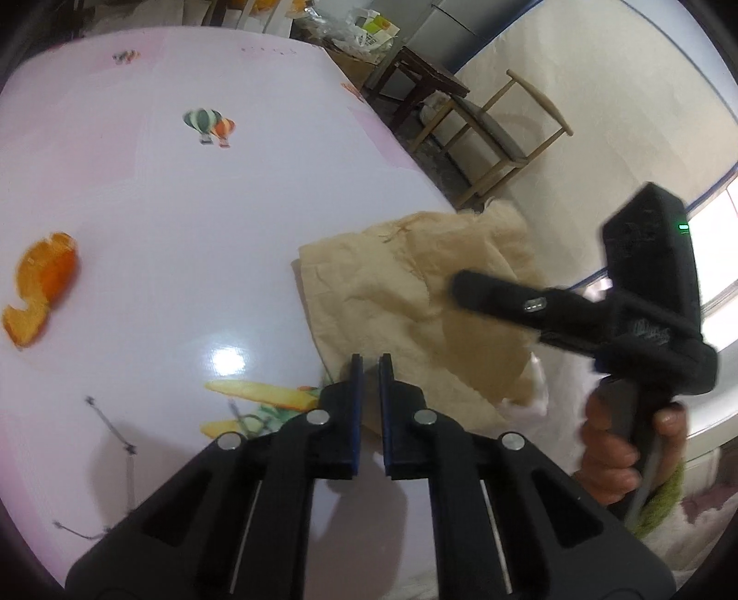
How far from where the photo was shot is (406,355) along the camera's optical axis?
13.0cm

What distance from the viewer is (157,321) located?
90 millimetres

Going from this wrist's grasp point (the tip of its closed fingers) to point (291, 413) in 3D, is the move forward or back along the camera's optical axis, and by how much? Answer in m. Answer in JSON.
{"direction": "back", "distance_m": 0.026}

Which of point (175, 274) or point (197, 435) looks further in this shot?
point (175, 274)

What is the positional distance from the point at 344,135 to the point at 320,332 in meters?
0.177

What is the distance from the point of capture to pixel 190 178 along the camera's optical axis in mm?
124

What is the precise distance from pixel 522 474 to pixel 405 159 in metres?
0.264

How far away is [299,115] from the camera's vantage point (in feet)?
0.658

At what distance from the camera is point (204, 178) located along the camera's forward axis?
129 mm

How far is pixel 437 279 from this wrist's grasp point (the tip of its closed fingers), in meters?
0.053

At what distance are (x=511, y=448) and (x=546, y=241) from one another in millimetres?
1550

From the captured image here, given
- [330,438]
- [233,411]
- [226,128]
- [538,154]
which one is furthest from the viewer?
[538,154]

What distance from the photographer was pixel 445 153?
1554mm

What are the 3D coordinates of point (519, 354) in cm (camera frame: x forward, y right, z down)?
(12.1, 7.1, 2.9)

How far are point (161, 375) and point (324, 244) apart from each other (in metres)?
0.098

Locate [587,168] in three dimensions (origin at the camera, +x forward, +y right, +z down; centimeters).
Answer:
(101.5, 109.0, -63.5)

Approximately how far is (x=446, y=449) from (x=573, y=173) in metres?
1.575

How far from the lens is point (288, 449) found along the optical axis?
0.206ft

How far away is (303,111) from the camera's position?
205 mm

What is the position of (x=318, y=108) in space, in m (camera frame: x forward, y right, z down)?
(0.220, -0.049, -0.173)

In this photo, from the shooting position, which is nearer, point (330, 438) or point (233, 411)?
point (330, 438)

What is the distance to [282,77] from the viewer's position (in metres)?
0.221

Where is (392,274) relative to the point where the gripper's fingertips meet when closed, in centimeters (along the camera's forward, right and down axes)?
(0.1, 1.0, -4.4)

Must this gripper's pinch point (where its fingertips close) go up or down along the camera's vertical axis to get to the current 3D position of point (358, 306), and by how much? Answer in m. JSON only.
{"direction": "up", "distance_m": 0.029}

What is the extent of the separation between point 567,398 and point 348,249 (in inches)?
61.66

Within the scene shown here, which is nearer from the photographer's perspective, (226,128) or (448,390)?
(448,390)

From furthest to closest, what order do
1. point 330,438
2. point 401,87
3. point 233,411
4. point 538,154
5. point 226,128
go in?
point 401,87
point 538,154
point 226,128
point 233,411
point 330,438
